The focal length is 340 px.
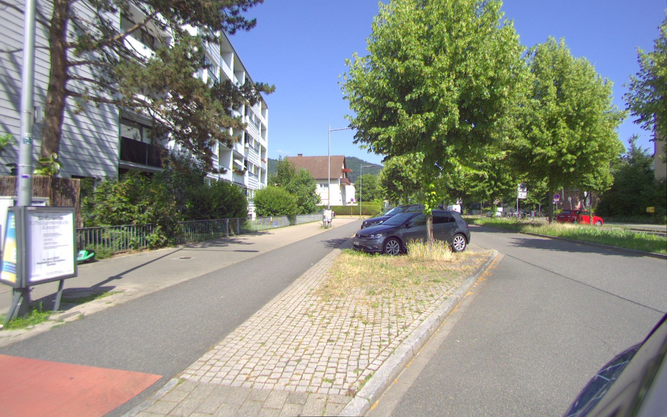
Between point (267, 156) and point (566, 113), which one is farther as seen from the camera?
point (267, 156)

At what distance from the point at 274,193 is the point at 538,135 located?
16841 millimetres

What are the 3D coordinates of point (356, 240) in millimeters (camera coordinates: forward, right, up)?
(11444, 900, -1149)

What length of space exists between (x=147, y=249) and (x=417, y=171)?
8.26 m

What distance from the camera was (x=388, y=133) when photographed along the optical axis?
347 inches

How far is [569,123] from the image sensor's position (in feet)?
57.3

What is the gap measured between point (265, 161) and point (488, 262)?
1468 inches

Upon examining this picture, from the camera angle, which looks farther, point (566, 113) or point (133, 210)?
point (566, 113)

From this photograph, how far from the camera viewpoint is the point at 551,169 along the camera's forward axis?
707 inches

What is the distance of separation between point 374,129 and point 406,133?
0.88m

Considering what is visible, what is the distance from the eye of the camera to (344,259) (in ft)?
31.5

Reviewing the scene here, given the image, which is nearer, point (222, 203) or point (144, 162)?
point (222, 203)

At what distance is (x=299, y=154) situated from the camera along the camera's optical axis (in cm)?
7195

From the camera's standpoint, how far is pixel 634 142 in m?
46.9

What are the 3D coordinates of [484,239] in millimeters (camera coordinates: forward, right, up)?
(16024, 7231, -1572)

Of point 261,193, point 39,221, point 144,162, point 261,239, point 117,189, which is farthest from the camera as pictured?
point 261,193

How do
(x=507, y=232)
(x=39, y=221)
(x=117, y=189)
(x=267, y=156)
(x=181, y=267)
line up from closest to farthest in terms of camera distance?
(x=39, y=221)
(x=181, y=267)
(x=117, y=189)
(x=507, y=232)
(x=267, y=156)

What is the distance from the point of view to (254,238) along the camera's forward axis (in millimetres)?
14886

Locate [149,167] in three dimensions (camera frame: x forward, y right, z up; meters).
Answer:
(18.90, -9.83, 1.95)

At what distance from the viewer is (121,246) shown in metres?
9.66

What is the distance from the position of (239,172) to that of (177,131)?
61.8ft

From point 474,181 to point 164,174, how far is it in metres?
24.1

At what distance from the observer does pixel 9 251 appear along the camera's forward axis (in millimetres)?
4343
